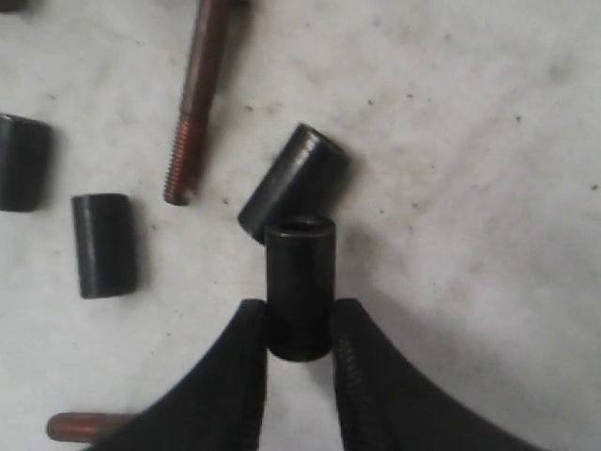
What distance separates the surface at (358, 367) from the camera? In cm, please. roughly 8.6 centimetres
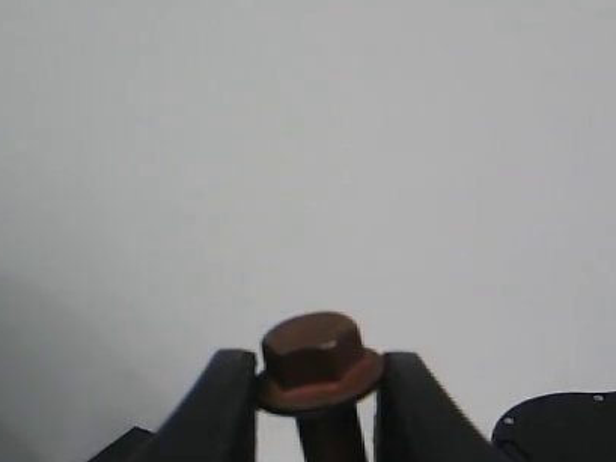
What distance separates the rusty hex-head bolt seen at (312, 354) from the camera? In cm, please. roughly 10.7 centimetres
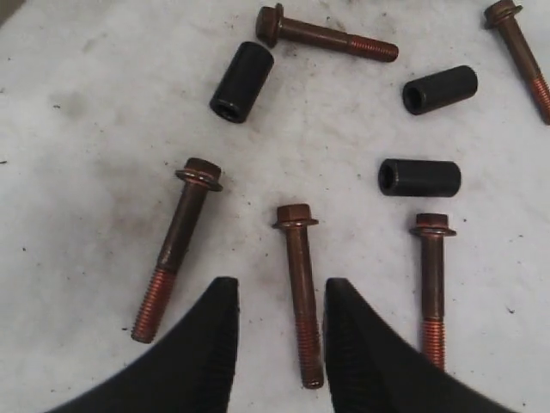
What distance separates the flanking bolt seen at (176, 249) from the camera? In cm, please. roughly 16.5 centimetres
